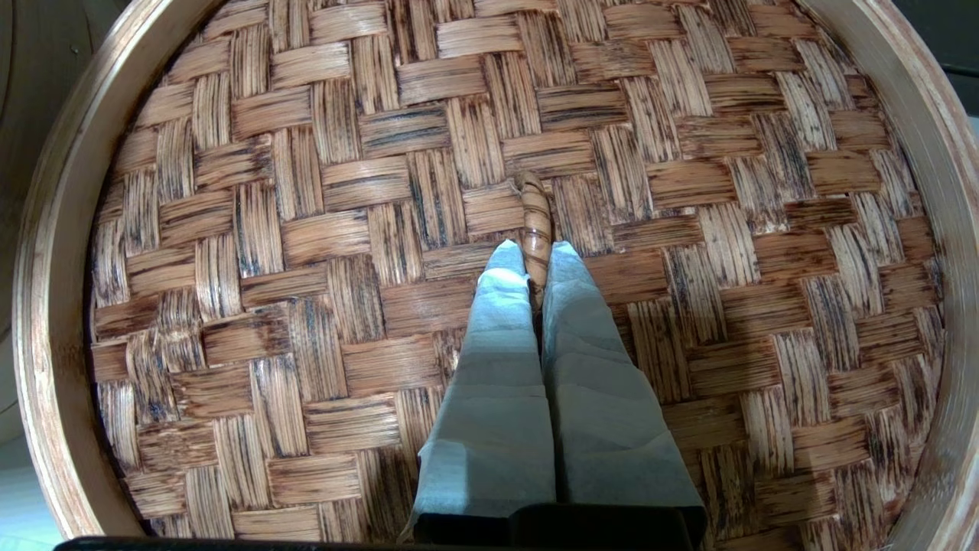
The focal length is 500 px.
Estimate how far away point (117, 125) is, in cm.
15.2
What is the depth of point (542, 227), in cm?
13.2
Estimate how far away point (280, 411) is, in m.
0.133
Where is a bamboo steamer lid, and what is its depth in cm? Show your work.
Position in the image: (307, 215)
Endpoints: (89, 268), (939, 276)
Size in the image = √((939 - 89)² + (276 - 268)²) = 850 px
Real size ≈ 25.4 cm
Depth = focal length × real size / size in the image = 500 × 25.4 / 850 = 14.9 cm
